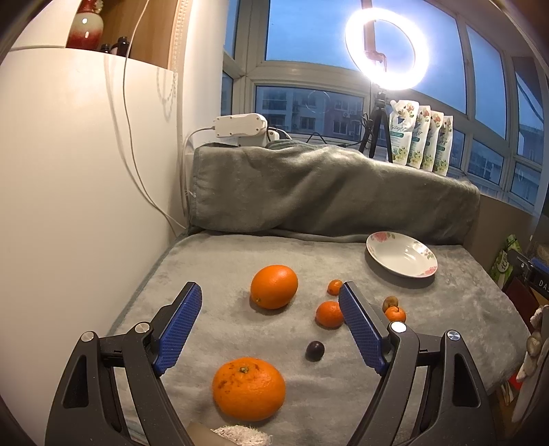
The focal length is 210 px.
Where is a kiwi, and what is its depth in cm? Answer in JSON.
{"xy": [390, 303], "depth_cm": 27.9}
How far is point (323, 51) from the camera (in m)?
0.855
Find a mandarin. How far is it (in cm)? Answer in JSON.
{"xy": [249, 388], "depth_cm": 14.5}
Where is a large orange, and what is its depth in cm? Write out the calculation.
Position in the image: (273, 286)
Endpoints: (250, 285), (297, 289)
Size in pixels = √((297 − 250)² + (289 − 285)²) = 47 px
Actual size ≈ 6.8 cm
Depth = focal length × actual size ÷ size in pixels = 210 × 6.8 ÷ 47 = 30.4 cm
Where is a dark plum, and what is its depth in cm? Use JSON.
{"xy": [315, 351], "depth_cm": 21.8}
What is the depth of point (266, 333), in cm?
25.6
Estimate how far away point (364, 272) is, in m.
0.380
